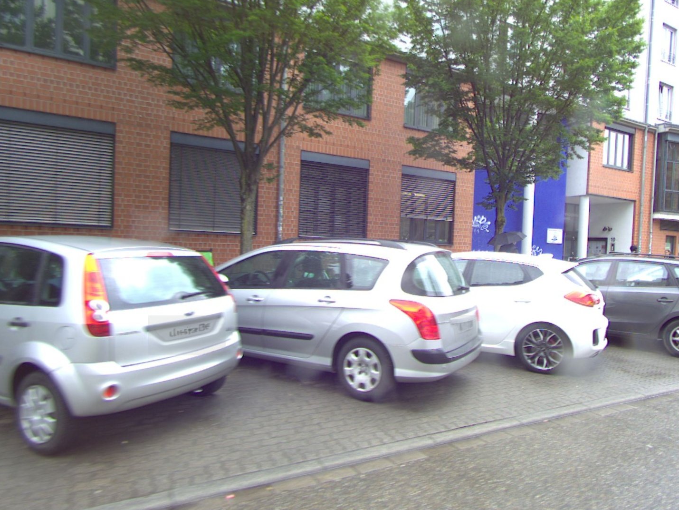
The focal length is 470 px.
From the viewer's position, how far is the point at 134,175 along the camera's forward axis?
39.8ft

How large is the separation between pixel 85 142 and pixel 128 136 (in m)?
0.96

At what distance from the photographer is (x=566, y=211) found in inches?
929

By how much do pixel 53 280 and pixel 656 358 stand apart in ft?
25.8

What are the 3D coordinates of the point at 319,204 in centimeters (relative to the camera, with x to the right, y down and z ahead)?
(-60, -151, 1464)

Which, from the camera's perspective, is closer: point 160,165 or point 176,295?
point 176,295

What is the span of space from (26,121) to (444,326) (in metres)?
11.0

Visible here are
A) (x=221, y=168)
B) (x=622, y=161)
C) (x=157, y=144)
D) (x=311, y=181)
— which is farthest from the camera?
(x=622, y=161)

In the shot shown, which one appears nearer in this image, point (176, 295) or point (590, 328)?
point (176, 295)

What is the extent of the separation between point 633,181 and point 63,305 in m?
24.7

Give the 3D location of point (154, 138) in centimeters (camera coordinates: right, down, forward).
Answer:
(-471, -286, 1230)

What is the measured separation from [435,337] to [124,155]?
33.6 feet

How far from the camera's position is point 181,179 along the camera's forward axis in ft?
41.7

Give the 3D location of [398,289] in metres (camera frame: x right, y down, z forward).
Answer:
(0.58, 0.32, 4.52)

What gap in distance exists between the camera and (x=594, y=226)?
23593 millimetres

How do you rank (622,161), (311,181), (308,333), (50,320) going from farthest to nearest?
(622,161) → (311,181) → (308,333) → (50,320)

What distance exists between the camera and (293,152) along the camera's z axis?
45.8 feet

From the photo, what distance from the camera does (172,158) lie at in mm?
12547

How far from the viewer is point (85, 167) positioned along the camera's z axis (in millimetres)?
11717

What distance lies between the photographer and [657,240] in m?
23.0

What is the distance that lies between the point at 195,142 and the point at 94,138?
234 centimetres

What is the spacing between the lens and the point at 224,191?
13.2 m

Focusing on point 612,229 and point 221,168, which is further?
point 612,229
